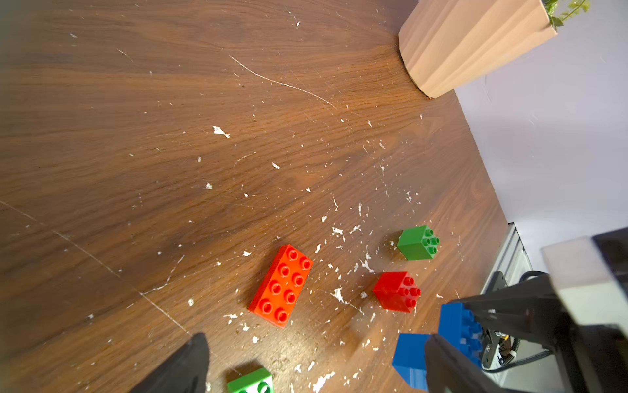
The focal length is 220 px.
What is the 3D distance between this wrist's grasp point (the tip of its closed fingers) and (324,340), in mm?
155

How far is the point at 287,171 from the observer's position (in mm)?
245

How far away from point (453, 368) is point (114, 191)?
0.727 feet

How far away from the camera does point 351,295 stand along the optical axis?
0.260 m

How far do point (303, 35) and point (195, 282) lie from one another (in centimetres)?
31.4

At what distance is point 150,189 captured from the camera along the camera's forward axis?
0.174 m

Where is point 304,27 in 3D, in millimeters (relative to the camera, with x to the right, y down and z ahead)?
(-13, -233, 305)

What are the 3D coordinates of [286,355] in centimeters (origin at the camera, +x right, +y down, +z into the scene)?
(-2.6, 12.9, 20.6)

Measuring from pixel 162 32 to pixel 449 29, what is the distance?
1.322 feet

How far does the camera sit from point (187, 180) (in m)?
0.190

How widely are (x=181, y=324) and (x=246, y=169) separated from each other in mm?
135

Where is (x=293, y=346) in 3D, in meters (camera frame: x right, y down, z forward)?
(-0.020, 0.124, 0.211)

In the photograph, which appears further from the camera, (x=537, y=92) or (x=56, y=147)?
(x=537, y=92)

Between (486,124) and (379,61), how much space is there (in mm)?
362

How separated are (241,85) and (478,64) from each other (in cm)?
39.4

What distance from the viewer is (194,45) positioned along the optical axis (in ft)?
0.710

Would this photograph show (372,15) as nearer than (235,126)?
No

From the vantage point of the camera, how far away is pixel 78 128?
0.158m

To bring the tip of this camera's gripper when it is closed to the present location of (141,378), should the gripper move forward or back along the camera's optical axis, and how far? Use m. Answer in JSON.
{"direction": "forward", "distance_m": 0.055}

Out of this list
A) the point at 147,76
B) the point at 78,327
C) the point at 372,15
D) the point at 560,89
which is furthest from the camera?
the point at 560,89

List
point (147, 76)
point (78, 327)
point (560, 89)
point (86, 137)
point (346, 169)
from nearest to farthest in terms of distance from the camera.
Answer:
point (78, 327)
point (86, 137)
point (147, 76)
point (346, 169)
point (560, 89)

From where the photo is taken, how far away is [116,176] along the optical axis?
0.165 metres

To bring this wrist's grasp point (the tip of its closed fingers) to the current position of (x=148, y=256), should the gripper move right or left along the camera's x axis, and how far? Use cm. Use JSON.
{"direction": "left", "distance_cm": 12.4}

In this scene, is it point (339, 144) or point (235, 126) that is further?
point (339, 144)

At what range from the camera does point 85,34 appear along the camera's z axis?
17.2 cm

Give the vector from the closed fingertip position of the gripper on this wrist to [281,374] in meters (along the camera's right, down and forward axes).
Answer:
(-0.030, 0.091, 0.105)

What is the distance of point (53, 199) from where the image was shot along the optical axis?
14.5 cm
